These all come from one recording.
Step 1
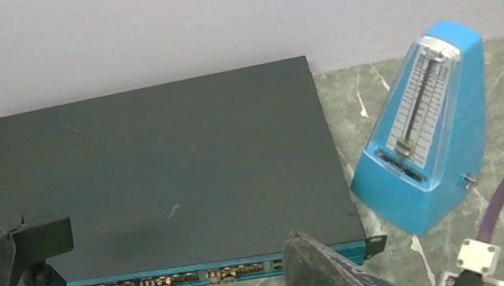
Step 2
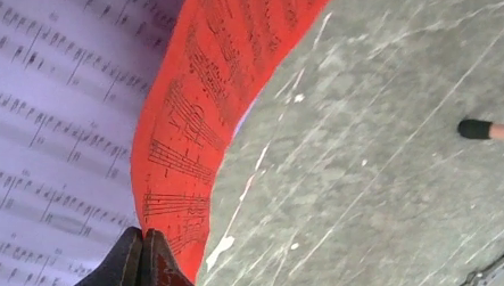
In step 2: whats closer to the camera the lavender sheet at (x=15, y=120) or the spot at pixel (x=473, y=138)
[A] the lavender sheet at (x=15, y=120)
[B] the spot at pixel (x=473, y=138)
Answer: A
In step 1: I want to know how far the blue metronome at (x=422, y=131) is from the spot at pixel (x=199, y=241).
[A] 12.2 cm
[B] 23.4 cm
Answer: B
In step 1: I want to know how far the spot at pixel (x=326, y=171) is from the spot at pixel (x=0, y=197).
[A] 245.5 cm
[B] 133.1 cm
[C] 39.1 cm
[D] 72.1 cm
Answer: C
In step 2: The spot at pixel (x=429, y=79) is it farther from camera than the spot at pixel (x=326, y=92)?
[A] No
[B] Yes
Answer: B
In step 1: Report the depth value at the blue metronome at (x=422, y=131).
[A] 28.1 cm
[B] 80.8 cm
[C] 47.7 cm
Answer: C
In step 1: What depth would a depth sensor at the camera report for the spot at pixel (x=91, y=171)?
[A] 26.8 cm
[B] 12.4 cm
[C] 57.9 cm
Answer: C
